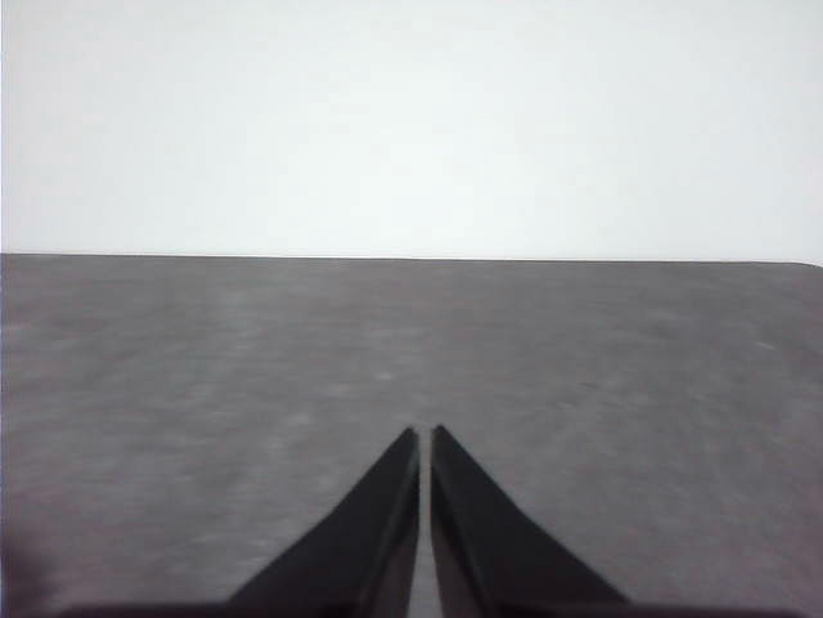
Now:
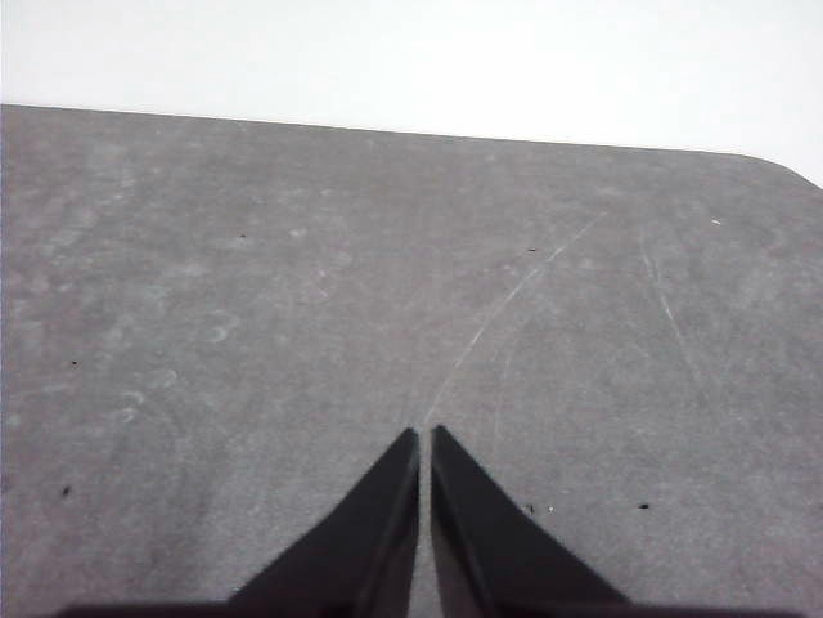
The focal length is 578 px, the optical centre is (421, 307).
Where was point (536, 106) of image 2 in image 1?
[595, 232]
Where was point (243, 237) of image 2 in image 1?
[345, 376]
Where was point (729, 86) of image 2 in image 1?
[779, 208]
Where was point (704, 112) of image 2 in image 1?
[756, 231]
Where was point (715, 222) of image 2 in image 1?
[763, 345]
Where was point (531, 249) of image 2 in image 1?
[585, 380]
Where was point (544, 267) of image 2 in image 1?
[596, 399]
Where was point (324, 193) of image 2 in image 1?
[409, 328]
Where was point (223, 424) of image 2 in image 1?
hidden
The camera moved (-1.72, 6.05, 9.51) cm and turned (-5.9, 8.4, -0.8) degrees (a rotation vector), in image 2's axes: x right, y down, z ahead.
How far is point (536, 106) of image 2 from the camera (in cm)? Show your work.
Same point in image 1: (595, 232)
Lens distortion: small
Corrected for the turn = (595, 232) rotated by (5.9, -8.4, 0.8) degrees = (510, 176)
Disparity in y = 176 - 106 = 70 px
Pixels from centre = 176 - 307 = -131 px
Depth = (focal length * move down - pixels from centre * move ahead) / disparity = (578 * 6.05 - (-131) * 9.51) / 70 = (3496.9 - (-1245.81)) / 70 = 4742.71 / 70 = 67.8 cm
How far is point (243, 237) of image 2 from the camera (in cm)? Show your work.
Same point in image 1: (345, 376)
Lens distortion: small
Corrected for the turn = (345, 376) rotated by (5.9, -8.4, 0.8) degrees = (257, 316)
Disparity in y = 316 - 237 = 79 px
Pixels from centre = 316 - 307 = 9 px
Depth = (focal length * move down - pixels from centre * move ahead) / disparity = (578 * 6.05 - 9 * 9.51) / 79 = (3496.9 - 85.59) / 79 = 3411.31 / 79 = 43.2 cm
